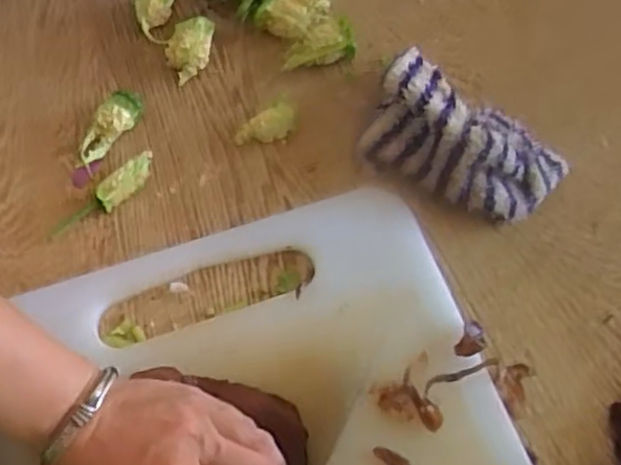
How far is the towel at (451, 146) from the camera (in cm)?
50.6
